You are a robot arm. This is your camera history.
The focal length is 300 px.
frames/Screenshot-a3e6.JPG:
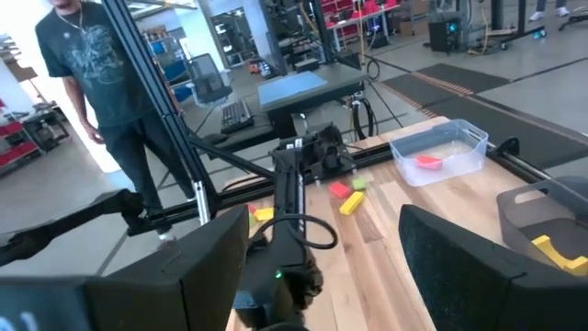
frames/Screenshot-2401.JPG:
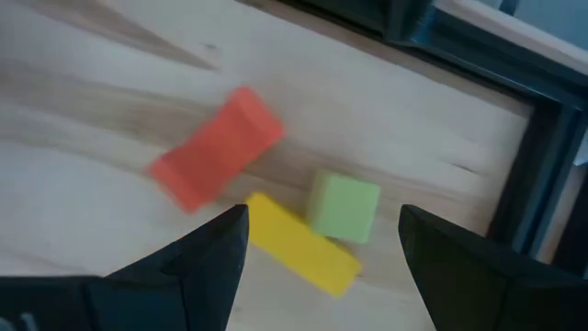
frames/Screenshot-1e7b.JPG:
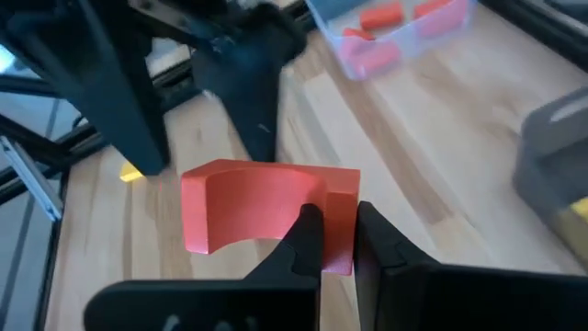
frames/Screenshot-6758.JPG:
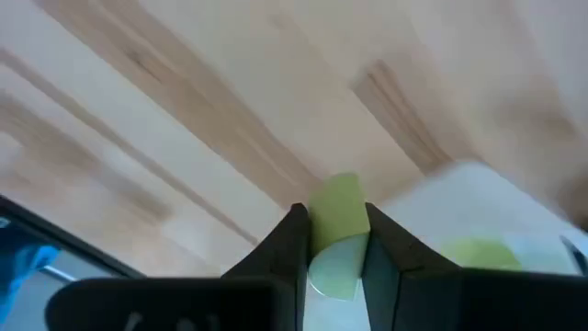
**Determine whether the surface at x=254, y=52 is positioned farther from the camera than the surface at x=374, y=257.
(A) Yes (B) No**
(A) Yes

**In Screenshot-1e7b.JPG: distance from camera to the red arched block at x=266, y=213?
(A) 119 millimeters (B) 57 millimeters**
(A) 119 millimeters

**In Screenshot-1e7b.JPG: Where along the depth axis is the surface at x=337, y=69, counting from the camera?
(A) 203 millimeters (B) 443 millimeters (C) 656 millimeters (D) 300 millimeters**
(B) 443 millimeters

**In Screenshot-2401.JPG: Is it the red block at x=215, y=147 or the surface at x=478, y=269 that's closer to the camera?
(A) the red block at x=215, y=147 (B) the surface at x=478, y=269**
(B) the surface at x=478, y=269

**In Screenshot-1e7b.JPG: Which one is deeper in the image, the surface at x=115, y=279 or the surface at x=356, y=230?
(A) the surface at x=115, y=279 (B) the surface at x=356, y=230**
(A) the surface at x=115, y=279

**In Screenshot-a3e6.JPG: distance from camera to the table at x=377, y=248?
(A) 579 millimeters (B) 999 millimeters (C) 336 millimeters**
(A) 579 millimeters

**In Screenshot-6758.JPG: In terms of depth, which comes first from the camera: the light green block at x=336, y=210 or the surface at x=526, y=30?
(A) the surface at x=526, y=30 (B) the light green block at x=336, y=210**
(B) the light green block at x=336, y=210

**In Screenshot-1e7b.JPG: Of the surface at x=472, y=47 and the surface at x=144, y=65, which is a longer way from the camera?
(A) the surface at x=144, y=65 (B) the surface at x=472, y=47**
(B) the surface at x=472, y=47

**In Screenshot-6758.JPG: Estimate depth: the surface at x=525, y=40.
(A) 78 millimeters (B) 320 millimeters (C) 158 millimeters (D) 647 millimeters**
(C) 158 millimeters

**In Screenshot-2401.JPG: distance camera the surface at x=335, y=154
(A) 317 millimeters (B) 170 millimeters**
(B) 170 millimeters

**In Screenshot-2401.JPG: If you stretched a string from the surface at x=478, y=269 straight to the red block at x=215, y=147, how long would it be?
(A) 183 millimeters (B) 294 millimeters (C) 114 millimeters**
(C) 114 millimeters

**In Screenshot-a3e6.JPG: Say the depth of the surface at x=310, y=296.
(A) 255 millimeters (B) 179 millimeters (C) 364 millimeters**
(C) 364 millimeters

